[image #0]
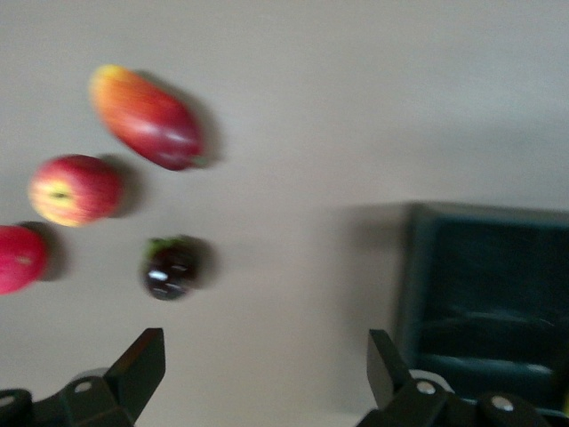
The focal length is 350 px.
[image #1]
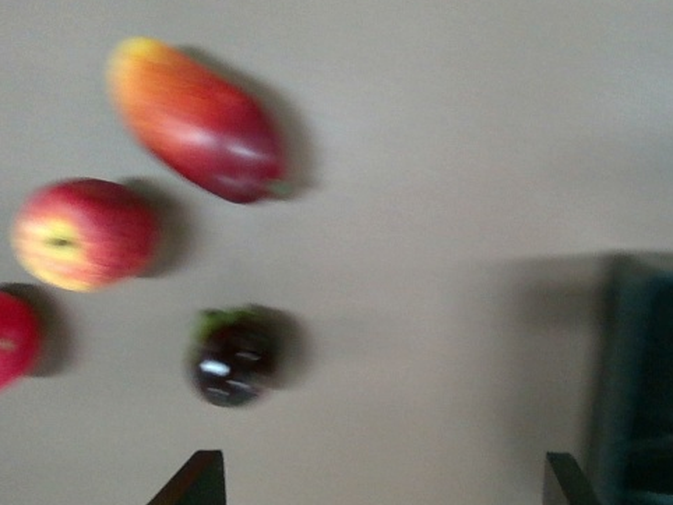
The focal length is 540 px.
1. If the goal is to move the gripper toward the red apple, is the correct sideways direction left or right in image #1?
left
